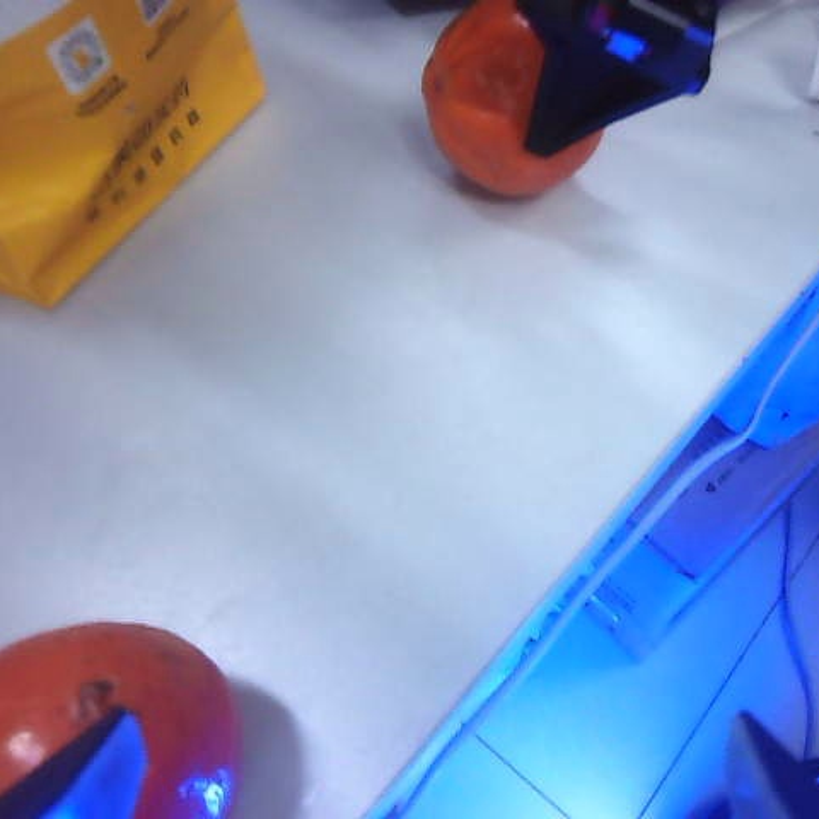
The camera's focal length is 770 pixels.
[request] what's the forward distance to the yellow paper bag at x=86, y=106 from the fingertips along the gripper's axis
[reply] Around 22.5 cm
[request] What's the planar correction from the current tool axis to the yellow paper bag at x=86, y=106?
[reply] 14.0 cm left and 4.1 cm up
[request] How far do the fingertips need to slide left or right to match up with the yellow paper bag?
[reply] 14.0 cm left
